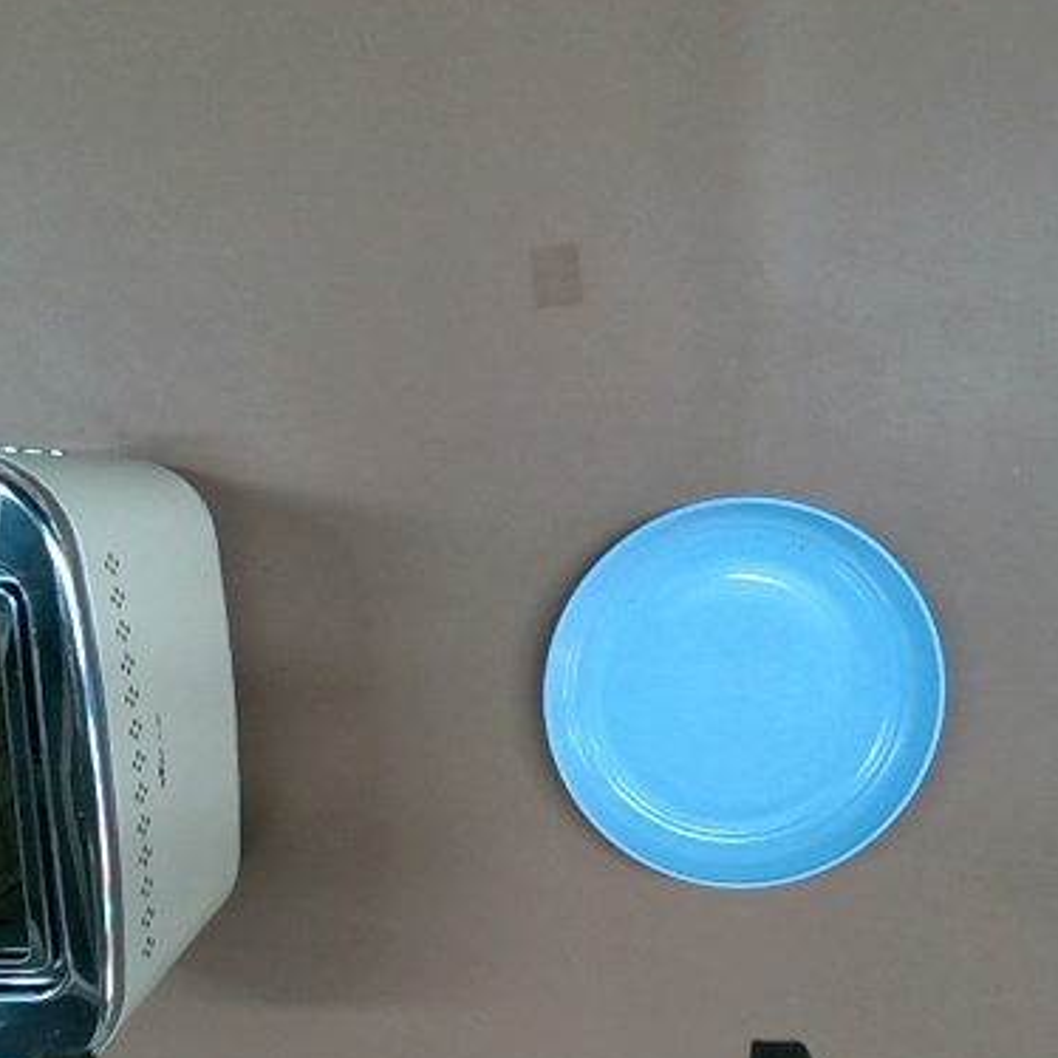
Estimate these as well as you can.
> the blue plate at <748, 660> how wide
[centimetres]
About 19.8 cm
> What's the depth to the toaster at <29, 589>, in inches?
About 15.5 in
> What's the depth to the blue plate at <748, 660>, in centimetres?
About 55.8 cm
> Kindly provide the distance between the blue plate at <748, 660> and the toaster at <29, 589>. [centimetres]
About 33.9 cm
